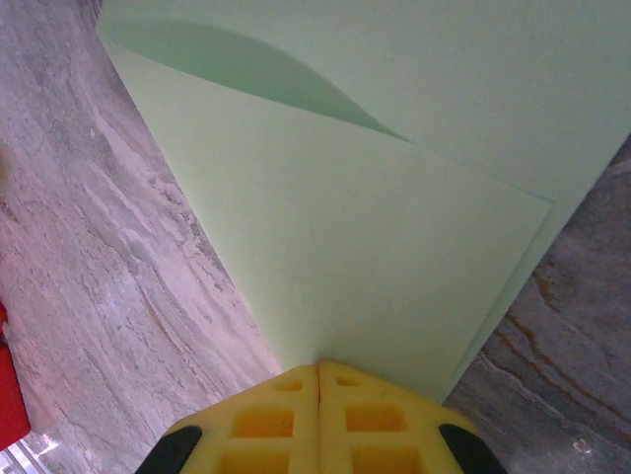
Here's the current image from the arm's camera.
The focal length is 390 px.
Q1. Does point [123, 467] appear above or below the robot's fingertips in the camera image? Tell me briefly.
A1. Point [123, 467] appears below the robot's fingertips in the camera image.

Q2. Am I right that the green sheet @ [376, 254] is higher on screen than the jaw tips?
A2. Yes.

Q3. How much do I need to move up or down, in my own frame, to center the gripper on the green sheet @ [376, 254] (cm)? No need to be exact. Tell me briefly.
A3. Estimate: 4 centimetres up.

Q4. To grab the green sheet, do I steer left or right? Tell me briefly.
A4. Right for the green sheet.

